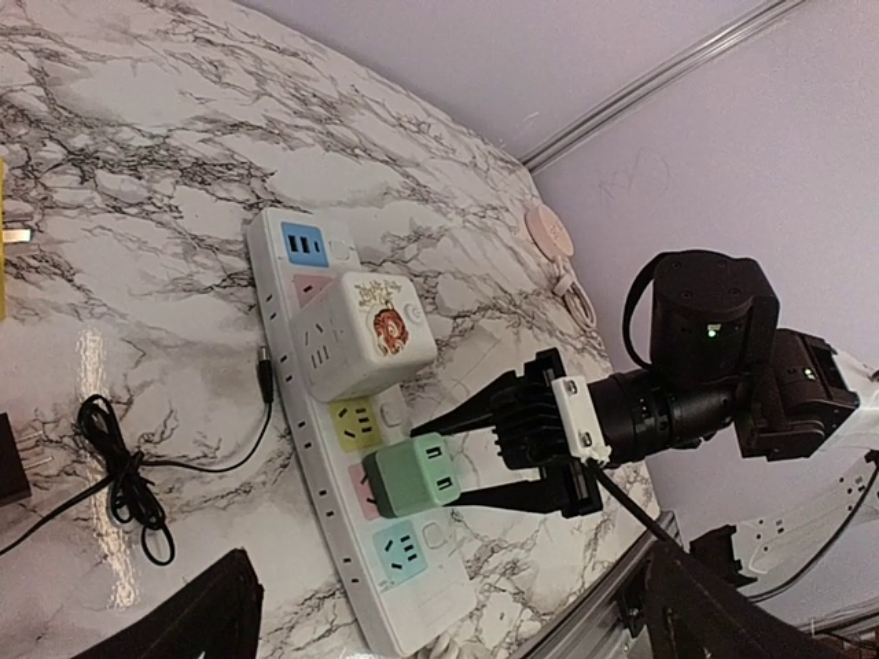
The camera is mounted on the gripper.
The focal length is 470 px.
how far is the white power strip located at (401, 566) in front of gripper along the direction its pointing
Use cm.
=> 11.0 cm
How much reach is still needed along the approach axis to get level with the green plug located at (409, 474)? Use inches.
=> 5.0 in
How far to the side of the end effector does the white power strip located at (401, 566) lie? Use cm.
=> left: 2.9 cm
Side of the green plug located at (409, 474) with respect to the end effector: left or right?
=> left
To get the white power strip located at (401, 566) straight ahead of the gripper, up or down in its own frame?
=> down
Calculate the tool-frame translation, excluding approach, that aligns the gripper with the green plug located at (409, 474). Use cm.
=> left: 2.2 cm, down: 7.9 cm
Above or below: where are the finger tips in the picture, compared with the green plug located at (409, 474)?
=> below
